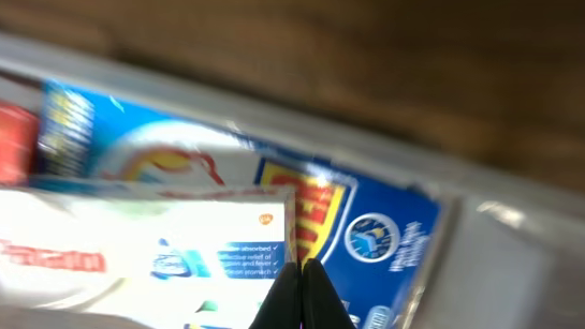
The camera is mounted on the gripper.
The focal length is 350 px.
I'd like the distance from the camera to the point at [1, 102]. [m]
Depth: 0.155 metres.

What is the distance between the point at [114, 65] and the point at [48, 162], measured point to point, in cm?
~5.7 centimetres

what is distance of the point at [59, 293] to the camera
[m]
That's 0.147 metres.

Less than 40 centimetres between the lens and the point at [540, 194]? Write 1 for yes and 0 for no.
1

